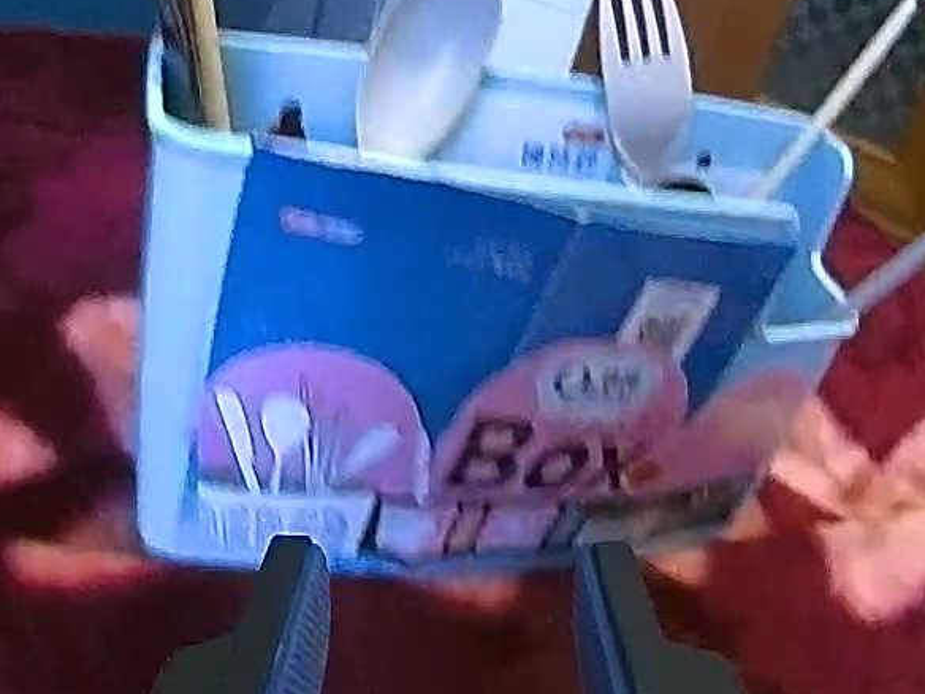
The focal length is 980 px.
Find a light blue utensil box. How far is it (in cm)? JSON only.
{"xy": [247, 447], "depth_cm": 21.8}
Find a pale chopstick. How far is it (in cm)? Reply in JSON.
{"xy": [873, 54], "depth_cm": 26.9}
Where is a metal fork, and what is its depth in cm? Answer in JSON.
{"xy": [643, 54], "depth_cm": 25.4}
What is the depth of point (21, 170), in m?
0.358
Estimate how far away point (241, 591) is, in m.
0.235
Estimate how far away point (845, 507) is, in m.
0.347
